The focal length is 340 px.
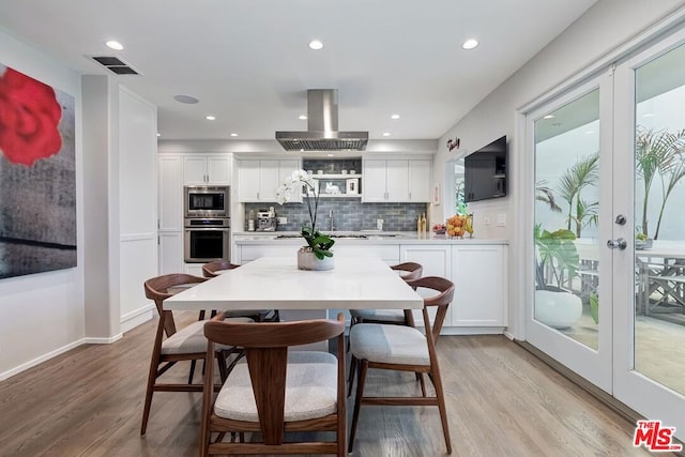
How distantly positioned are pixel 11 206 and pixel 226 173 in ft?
10.7

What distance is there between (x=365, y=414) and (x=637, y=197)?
194 cm

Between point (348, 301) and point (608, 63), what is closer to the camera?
point (348, 301)

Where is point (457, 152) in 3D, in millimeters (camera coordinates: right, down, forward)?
(1552, -1025, 4523)

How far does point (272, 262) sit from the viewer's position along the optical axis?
2520 millimetres

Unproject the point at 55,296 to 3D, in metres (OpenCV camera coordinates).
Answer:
(-2.39, 0.57, 2.79)

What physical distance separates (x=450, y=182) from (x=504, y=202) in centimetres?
195

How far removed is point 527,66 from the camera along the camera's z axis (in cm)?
282

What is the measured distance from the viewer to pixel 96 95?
10.1ft

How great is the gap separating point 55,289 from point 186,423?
1.90m

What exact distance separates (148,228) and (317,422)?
3406 millimetres

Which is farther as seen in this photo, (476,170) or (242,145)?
(242,145)

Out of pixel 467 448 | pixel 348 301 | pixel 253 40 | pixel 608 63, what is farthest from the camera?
pixel 253 40

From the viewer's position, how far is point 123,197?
3.31 meters

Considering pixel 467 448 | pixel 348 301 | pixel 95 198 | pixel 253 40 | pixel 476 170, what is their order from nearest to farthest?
1. pixel 348 301
2. pixel 467 448
3. pixel 253 40
4. pixel 95 198
5. pixel 476 170

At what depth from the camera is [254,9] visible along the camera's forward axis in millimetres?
2094

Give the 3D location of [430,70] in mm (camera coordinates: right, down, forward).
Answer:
(777, -1393, 2949)

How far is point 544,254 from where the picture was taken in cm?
277

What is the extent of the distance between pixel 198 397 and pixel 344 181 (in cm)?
452

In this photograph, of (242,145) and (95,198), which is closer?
(95,198)

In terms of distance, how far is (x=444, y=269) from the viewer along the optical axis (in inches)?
126

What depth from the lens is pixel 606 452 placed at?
158cm

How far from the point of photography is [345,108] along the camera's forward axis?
396cm
